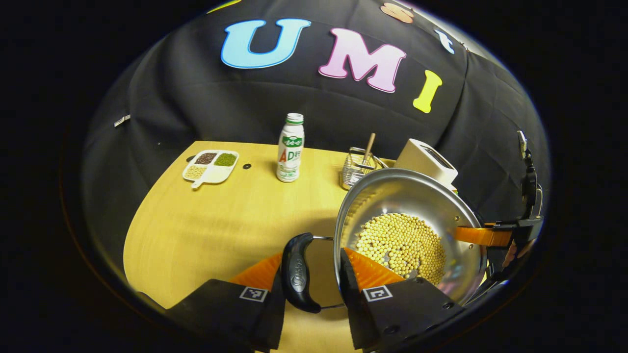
the bench located at (206, 220) distance to camera: 0.277 m
the point at (286, 261) distance to camera: 0.102 m
the point at (243, 70) distance to camera: 0.407 m
the point at (281, 276) distance to camera: 0.090 m
the point at (372, 247) distance to camera: 0.190 m
the point at (257, 75) distance to camera: 0.440 m
